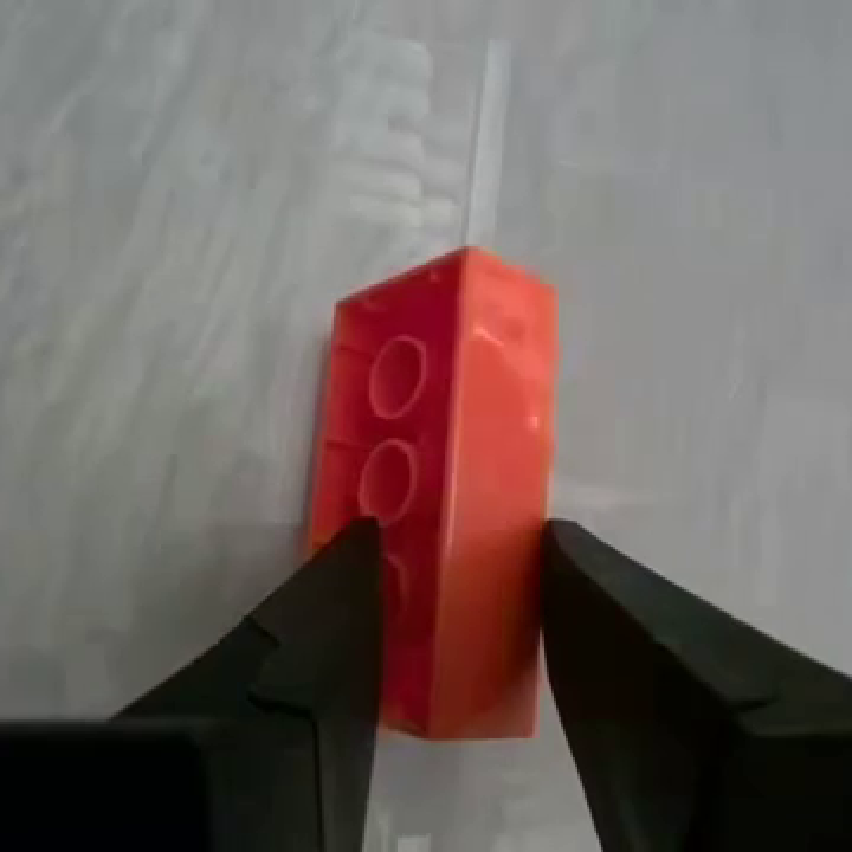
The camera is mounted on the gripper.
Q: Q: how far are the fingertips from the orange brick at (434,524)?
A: 1.5 centimetres
